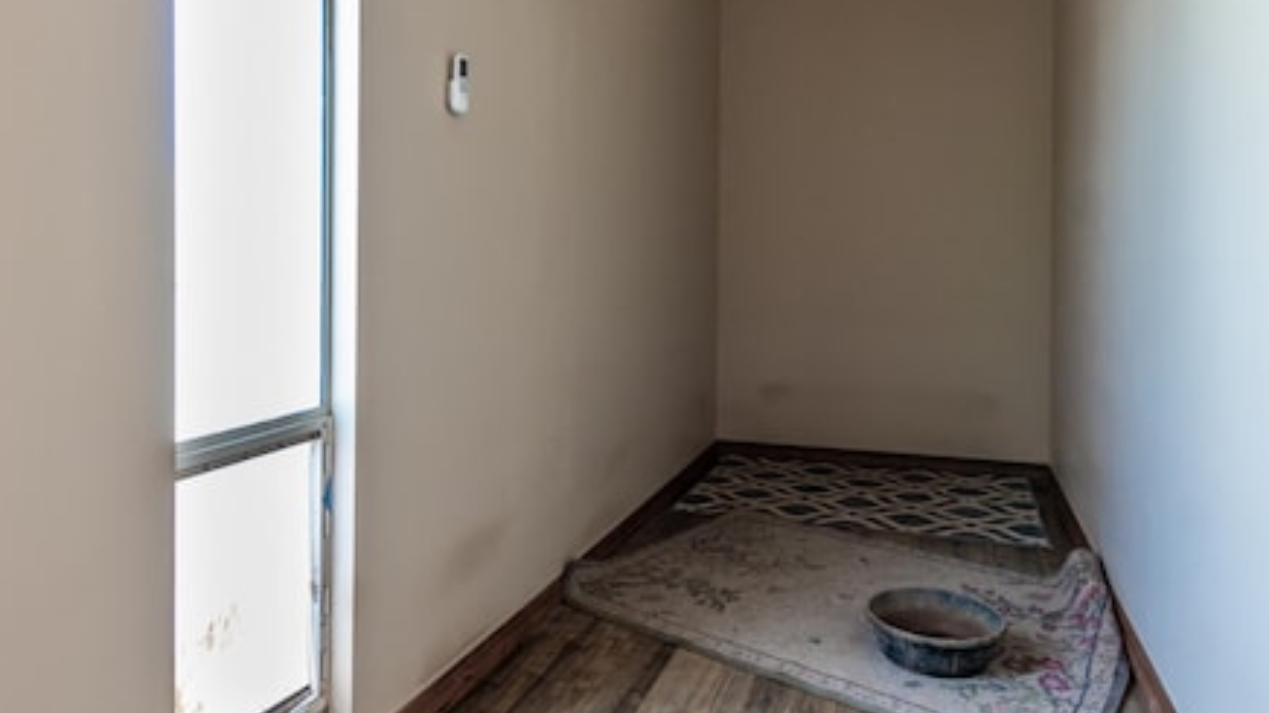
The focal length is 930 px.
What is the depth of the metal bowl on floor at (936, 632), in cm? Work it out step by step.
Opposite edges: (867, 610), (1006, 630)
True size ≈ 36.7 cm
Apparent size = √((1006 - 867)² + (630 - 610)²) = 140 px
Depth = focal length × true size / apparent size = 930 × 36.7 / 140 = 243.8 cm
